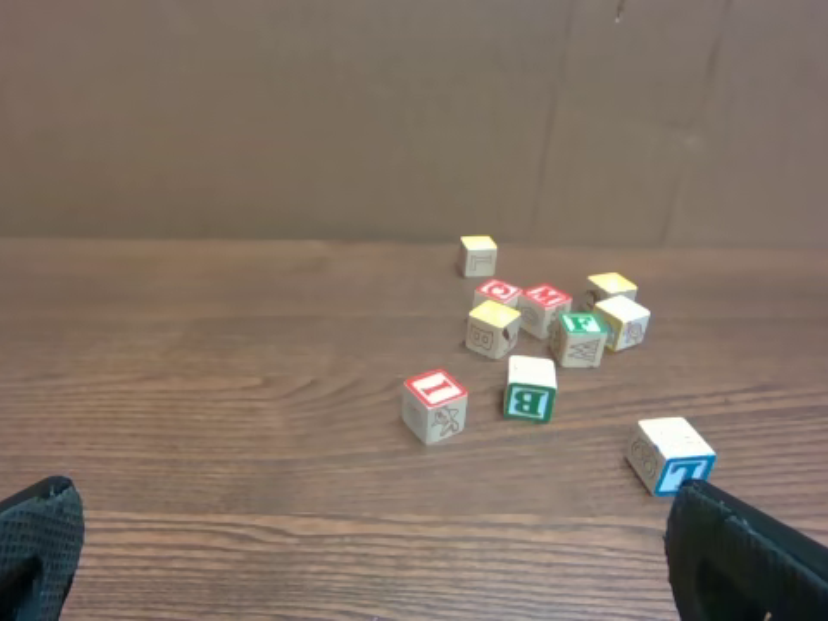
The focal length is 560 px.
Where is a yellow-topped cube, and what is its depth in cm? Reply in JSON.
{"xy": [494, 318], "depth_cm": 41.7}
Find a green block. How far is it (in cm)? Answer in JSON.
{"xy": [528, 399], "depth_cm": 35.6}
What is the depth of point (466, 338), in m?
0.436
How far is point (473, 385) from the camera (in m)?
0.398
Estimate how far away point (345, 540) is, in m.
0.286
